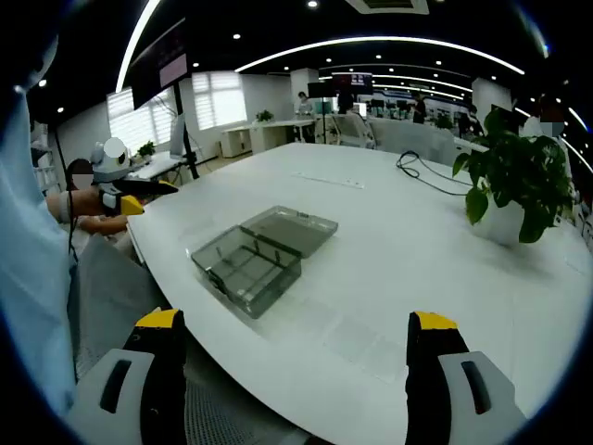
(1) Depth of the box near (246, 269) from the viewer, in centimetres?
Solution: 33.7cm.
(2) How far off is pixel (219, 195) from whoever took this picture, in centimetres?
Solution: 64.3cm.
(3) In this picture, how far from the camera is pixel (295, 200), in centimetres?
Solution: 54.6cm.
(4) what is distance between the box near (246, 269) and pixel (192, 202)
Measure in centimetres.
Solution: 43.1cm.
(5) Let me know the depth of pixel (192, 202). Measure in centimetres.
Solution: 62.1cm.
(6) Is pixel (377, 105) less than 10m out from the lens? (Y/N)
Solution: Y.
